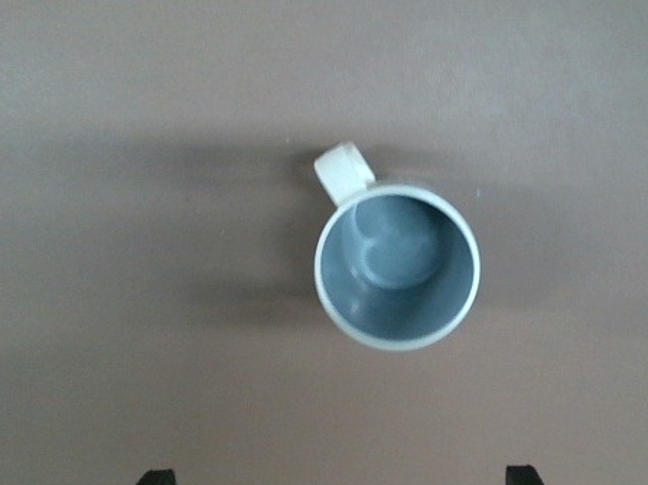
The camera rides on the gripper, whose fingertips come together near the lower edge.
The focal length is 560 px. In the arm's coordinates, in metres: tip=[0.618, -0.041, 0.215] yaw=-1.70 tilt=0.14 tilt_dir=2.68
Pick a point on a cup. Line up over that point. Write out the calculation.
Cup: pixel (397, 254)
Going straight down, the gripper lands at: (368, 323)
Gap right in the picture ≈ 0.015 m
Gap up in the picture ≈ 0.020 m
Picture right, in the arm's axes = (cos(yaw), sin(yaw)) = (cos(-1.70), sin(-1.70)) = (-0.129, -0.992)
Picture up, in the arm's axes = (-sin(yaw), cos(yaw)) = (0.992, -0.129)
Move = gap right × picture right + gap up × picture up = 0.015 × (-0.129, -0.992) + 0.020 × (0.992, -0.129) = (0.018, -0.017) m
New position = tip + move = (0.618, -0.041) + (0.018, -0.017) = (0.636, -0.058) m
Length of the move = √(0.018² + (-0.017)²) = 0.025 m
Lined up already (within 0.02 m)? 0.025 ≥ 0.02, so no
